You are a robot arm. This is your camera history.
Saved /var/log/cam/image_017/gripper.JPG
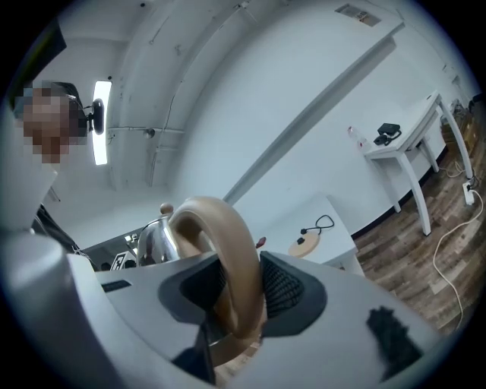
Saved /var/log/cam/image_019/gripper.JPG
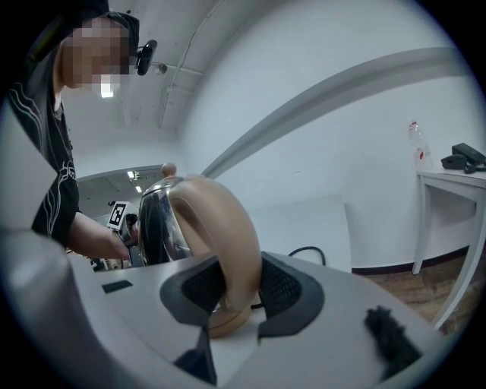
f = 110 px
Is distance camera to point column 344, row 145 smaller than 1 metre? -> yes
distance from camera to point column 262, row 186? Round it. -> ~1.1 metres
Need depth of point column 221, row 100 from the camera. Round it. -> ~1.1 metres
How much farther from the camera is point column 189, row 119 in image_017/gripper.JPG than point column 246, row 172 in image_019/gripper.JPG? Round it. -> 0.5 metres
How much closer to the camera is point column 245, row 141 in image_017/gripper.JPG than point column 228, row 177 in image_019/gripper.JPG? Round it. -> 0.2 metres
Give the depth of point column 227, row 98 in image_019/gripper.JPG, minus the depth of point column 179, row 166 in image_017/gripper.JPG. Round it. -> -1.1 metres
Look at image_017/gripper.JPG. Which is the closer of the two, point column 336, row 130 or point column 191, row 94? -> point column 336, row 130
